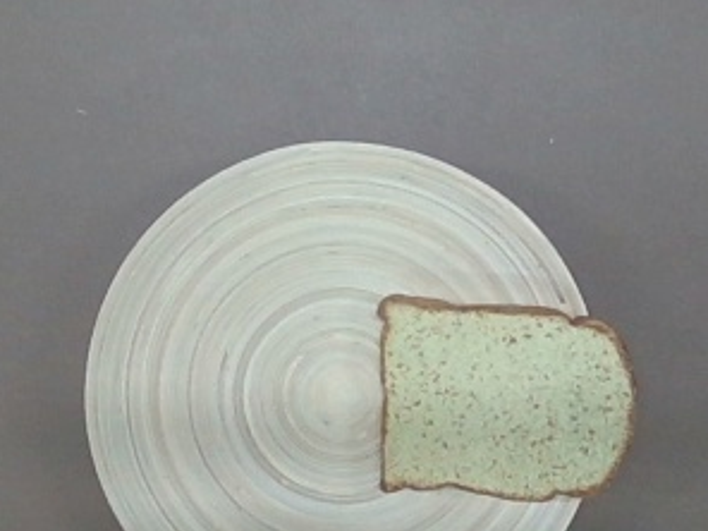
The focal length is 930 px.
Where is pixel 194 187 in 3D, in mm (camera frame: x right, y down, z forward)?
(-97, -47, 563)

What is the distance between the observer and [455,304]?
53.8 cm

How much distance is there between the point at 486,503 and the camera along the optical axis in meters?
0.543

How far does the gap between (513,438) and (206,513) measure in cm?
18.9

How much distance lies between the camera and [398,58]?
0.554 m

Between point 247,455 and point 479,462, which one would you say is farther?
point 247,455

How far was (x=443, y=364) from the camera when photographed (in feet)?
1.730

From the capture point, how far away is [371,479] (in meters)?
0.562

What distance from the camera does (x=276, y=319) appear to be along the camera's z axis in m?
0.554

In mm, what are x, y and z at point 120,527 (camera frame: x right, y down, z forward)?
(-149, 167, 579)

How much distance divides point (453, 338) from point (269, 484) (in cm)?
14.7

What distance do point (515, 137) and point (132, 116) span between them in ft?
0.751

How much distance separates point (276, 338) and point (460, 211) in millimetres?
133

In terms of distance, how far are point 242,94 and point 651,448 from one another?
0.328 m

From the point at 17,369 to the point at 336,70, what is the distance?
0.269 metres

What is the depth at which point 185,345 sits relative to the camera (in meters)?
0.548

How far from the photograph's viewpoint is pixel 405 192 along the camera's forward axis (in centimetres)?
52.7

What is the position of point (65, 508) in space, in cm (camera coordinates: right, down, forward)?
(-18.4, 15.5, 57.8)

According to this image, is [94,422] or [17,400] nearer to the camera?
[94,422]

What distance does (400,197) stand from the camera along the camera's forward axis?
1.733ft

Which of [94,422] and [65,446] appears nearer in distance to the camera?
[94,422]
